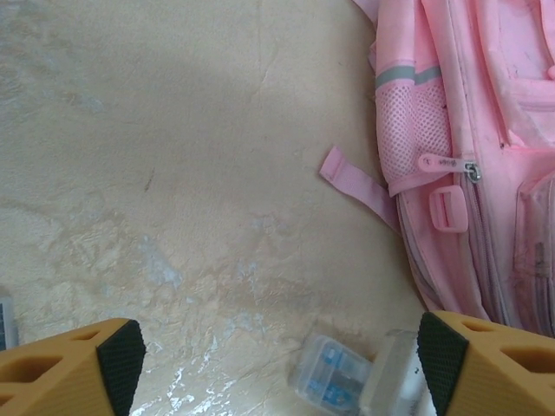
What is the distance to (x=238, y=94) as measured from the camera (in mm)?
230

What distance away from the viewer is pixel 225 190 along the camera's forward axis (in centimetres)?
21.7

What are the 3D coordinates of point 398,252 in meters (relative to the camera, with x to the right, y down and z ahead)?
(0.105, 0.039, 0.284)

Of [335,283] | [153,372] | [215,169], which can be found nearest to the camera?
[153,372]

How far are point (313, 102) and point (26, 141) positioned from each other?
18.6 centimetres

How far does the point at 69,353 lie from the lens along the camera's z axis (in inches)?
2.81

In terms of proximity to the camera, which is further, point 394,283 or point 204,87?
point 394,283

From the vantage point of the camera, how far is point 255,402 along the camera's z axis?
0.21m

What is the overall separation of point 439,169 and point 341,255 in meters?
0.09

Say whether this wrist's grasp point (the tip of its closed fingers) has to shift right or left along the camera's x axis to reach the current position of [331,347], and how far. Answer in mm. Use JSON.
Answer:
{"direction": "right", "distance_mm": 41}

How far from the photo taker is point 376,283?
26.8cm

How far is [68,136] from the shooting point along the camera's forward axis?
7.05 inches

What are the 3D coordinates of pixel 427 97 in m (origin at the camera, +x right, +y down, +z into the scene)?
(0.112, -0.079, 0.245)

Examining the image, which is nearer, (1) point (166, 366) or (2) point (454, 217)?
(1) point (166, 366)

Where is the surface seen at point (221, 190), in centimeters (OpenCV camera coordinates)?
(-3.3, -1.0, 21.6)

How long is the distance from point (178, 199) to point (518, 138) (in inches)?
9.25

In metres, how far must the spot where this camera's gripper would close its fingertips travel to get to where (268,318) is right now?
0.13

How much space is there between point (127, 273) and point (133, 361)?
104mm

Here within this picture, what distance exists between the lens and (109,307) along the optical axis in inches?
7.02

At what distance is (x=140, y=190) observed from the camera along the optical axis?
193 mm

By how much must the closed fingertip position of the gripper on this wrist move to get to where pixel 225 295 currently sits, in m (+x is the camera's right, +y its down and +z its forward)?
(-0.031, 0.021, 0.115)

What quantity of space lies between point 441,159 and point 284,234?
12.3 cm

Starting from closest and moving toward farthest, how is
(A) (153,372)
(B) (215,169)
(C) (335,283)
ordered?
(A) (153,372) → (B) (215,169) → (C) (335,283)

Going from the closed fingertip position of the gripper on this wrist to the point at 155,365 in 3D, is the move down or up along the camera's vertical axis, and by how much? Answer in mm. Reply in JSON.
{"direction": "down", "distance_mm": 54}

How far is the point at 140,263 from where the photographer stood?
0.619ft

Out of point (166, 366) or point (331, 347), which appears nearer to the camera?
point (166, 366)

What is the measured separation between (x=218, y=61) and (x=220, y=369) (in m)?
0.20
